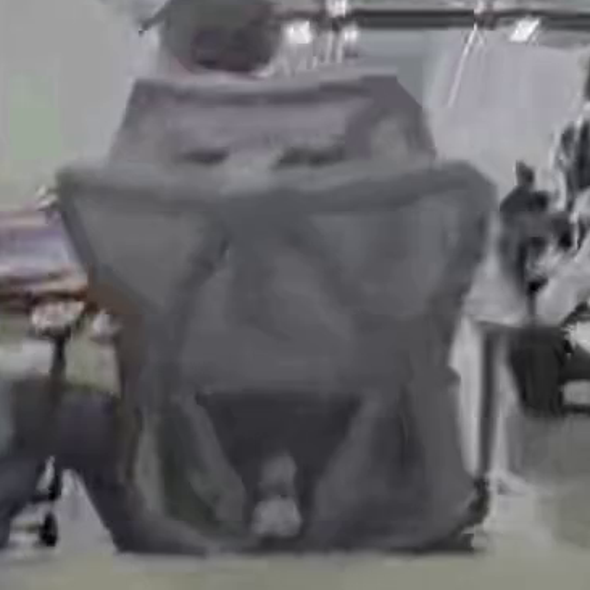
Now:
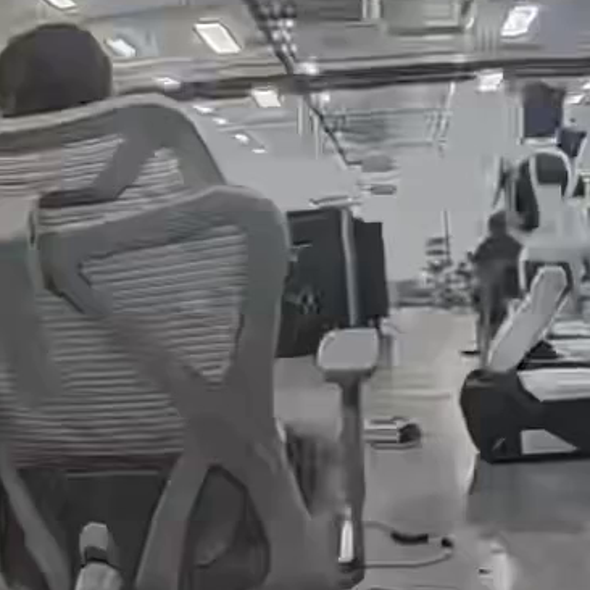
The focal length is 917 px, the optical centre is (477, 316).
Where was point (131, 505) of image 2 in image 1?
[310, 443]
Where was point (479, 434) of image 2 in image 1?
[524, 384]
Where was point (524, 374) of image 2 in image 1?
[570, 328]
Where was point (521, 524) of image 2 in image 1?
[565, 473]
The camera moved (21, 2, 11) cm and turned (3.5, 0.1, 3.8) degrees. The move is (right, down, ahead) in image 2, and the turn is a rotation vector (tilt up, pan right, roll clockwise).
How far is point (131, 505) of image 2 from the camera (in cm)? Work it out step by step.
Same point in image 1: (310, 443)
Lens distortion: too large to triangulate
Depth by eye ~ 101.0 cm
